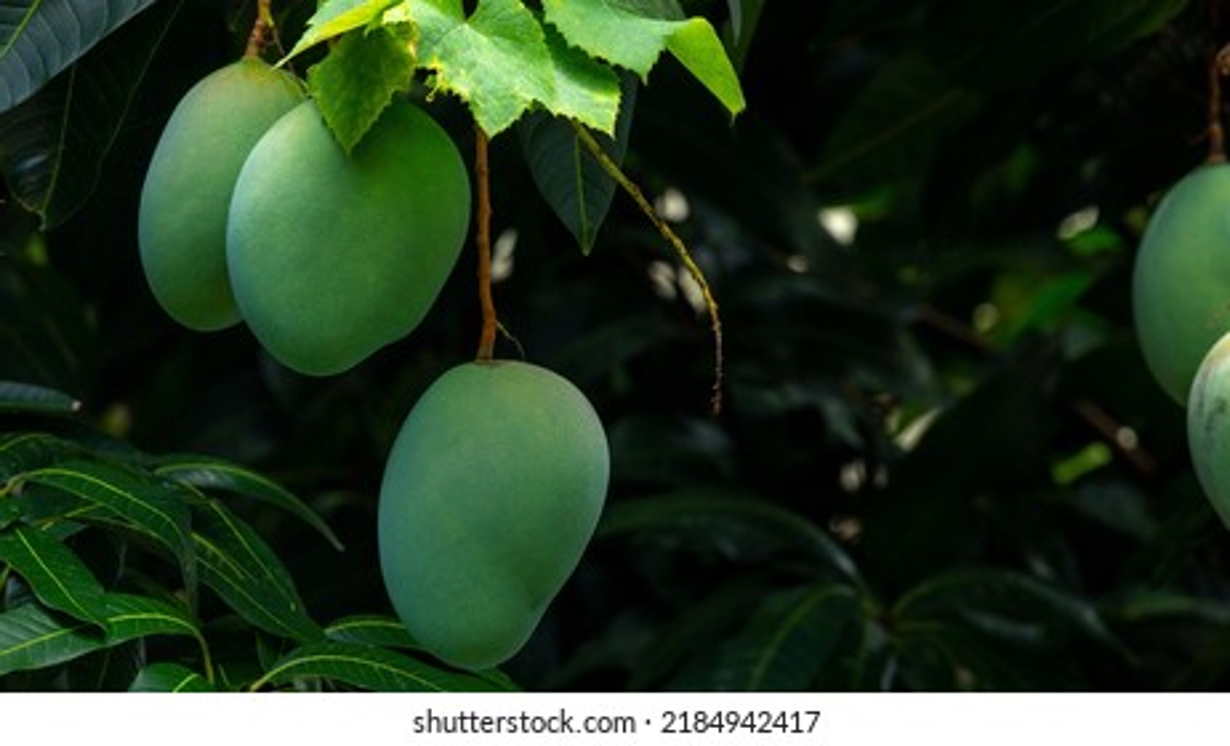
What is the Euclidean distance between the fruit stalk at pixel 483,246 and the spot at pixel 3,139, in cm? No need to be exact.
26 cm
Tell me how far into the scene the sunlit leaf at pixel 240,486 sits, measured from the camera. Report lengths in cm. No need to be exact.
147 cm
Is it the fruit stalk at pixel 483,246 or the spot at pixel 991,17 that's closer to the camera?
the fruit stalk at pixel 483,246
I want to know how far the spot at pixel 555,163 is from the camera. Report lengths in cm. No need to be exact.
126 cm
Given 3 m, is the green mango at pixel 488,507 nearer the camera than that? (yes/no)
yes
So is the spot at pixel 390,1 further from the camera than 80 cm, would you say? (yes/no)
yes
